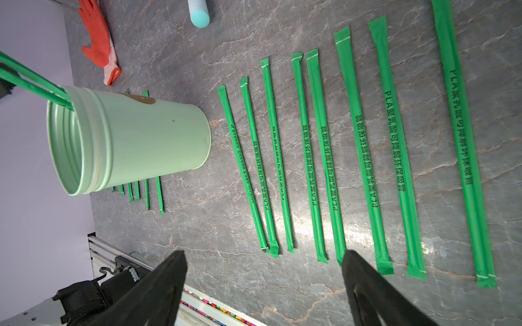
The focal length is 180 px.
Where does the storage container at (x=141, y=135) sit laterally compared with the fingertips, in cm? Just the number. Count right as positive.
-13.8
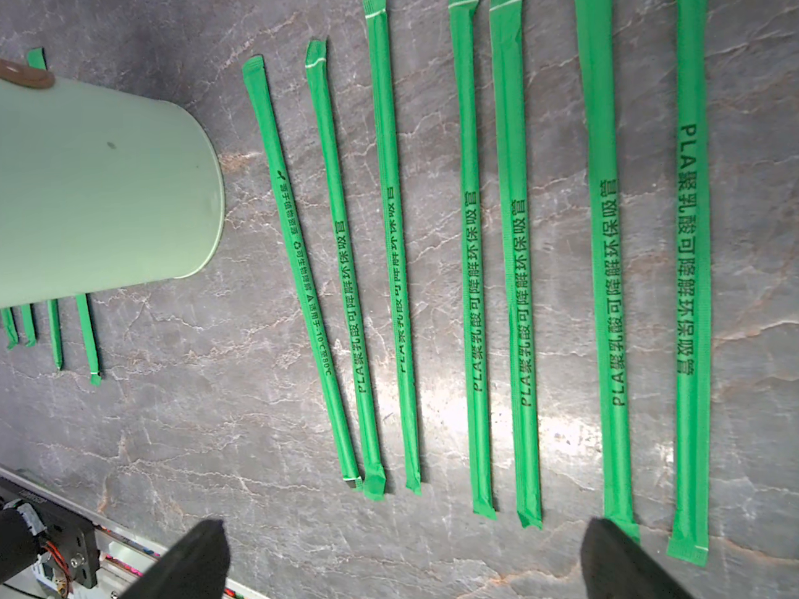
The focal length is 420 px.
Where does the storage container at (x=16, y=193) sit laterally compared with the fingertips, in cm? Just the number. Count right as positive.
-15.3
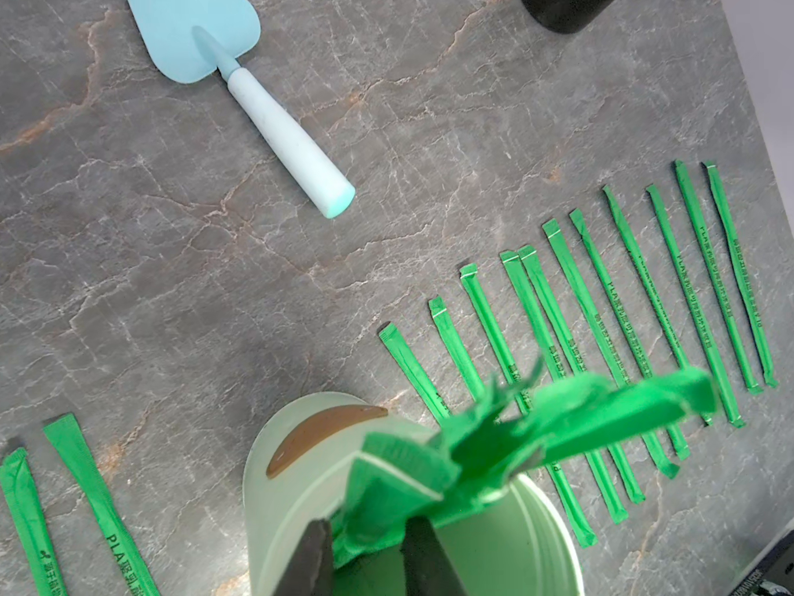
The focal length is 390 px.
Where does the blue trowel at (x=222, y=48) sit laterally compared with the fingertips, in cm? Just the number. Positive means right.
-8.8
